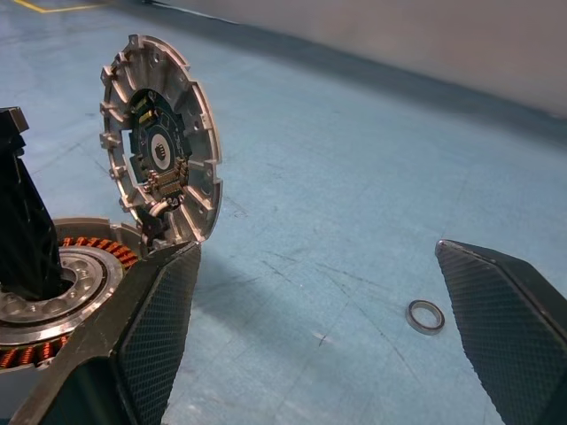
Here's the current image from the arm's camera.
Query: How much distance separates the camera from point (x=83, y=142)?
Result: About 12.3 inches.
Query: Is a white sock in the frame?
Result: No
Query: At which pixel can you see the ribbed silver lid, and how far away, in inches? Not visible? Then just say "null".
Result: (x=159, y=165), 6.5 inches
